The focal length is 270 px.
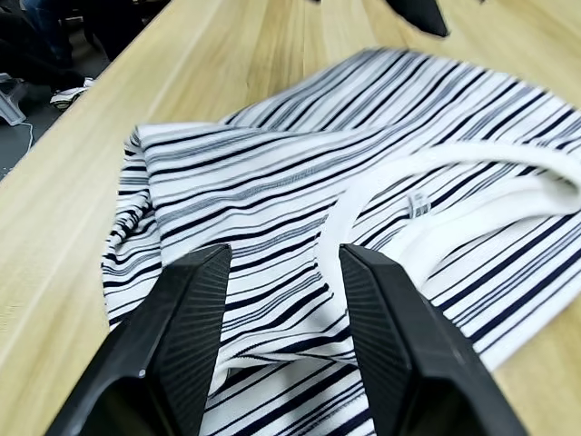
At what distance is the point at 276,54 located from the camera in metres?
0.310

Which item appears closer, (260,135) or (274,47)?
(260,135)

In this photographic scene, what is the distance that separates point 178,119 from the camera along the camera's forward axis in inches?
9.50

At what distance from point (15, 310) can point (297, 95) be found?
0.237 meters

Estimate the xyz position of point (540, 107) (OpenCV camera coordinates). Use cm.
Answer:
(18.4, -9.2, 20.0)

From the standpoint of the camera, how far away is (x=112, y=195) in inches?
7.36

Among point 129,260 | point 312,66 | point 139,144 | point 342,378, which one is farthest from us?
point 312,66

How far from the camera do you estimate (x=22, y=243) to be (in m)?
0.171

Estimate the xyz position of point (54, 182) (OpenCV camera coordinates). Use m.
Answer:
(-0.174, -0.038, 0.204)

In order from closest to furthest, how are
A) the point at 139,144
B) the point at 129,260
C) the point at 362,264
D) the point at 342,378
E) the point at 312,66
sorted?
the point at 362,264 → the point at 342,378 → the point at 129,260 → the point at 139,144 → the point at 312,66

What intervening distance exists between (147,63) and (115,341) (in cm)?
37.3

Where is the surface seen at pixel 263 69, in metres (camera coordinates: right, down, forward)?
(-0.027, -0.173, 0.290)

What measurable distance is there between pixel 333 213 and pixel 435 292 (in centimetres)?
6.8

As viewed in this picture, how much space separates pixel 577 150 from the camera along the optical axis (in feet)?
0.565

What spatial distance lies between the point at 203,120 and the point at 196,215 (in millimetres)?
114

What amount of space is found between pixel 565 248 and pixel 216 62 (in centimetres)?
34.6

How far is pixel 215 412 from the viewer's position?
110 mm

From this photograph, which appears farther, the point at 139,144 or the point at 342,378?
the point at 139,144

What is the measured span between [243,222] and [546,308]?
15.2cm

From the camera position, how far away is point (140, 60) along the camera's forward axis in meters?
0.332

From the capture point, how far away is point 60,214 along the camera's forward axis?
0.599 feet

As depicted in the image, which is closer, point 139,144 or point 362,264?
point 362,264

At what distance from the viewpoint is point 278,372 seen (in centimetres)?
11.6
